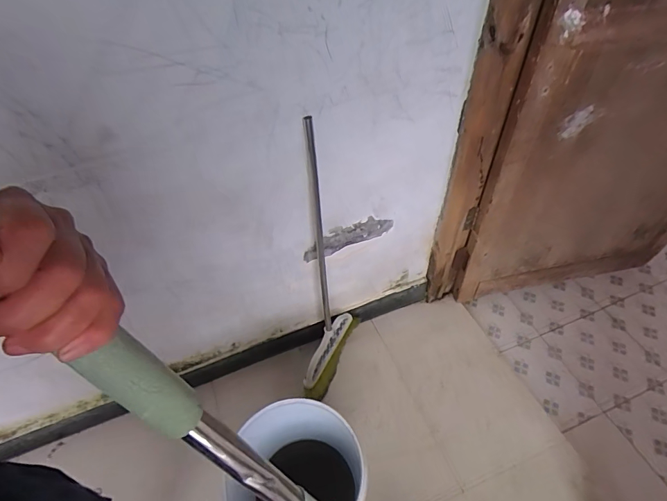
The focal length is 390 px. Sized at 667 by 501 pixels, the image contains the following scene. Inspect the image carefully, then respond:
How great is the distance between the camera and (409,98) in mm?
842

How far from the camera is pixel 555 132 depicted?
94.7 cm

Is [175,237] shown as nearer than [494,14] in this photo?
No

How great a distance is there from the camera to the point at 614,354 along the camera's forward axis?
133.8cm

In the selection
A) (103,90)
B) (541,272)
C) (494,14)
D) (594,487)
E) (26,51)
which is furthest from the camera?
(541,272)

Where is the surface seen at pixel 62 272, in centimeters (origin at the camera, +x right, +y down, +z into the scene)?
(-12.8, 1.0, 18.4)

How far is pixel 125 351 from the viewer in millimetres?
225

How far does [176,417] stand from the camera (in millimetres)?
251

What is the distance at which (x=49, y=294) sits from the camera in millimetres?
183

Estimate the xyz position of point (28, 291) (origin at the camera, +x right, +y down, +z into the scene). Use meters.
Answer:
(-0.140, 0.019, 0.178)

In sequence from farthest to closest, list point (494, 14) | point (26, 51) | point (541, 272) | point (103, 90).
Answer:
point (541, 272) > point (494, 14) > point (103, 90) > point (26, 51)

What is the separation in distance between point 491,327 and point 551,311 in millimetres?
247

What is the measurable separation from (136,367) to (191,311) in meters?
0.87

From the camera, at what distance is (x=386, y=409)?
1.22m

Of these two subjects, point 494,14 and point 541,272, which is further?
point 541,272

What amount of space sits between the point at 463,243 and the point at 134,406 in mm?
1161

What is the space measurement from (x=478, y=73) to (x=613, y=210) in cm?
72.6

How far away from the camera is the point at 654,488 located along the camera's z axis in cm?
108.0

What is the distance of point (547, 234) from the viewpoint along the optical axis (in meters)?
1.25

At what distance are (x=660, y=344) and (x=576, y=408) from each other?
1.381ft

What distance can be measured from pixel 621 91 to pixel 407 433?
1.05 meters

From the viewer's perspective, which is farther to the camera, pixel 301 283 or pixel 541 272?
pixel 541 272

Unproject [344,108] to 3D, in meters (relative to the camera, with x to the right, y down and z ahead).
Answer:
(0.023, -0.298, 0.816)
